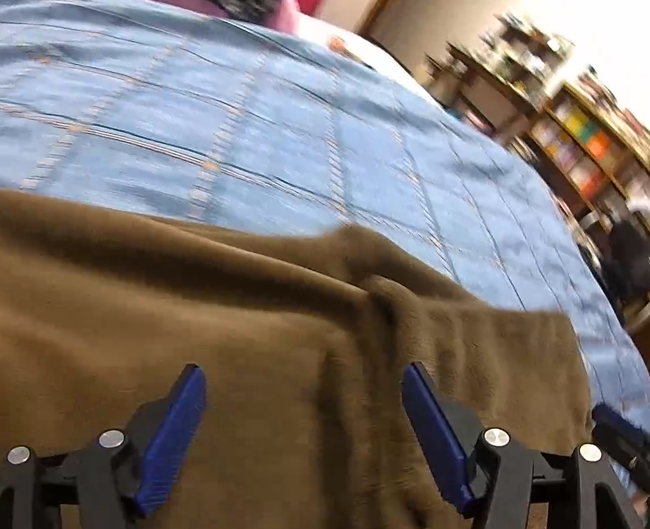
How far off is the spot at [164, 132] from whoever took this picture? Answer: Somewhere near 289 millimetres.
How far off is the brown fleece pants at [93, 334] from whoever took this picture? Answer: Somewhere near 149 millimetres.
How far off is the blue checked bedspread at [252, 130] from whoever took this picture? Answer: Somewhere near 364 millimetres.
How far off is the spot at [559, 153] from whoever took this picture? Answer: Somewhere near 2073 millimetres.
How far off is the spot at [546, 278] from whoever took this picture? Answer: Somewhere near 518 millimetres.
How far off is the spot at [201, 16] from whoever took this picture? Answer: Somewhere near 463 millimetres.
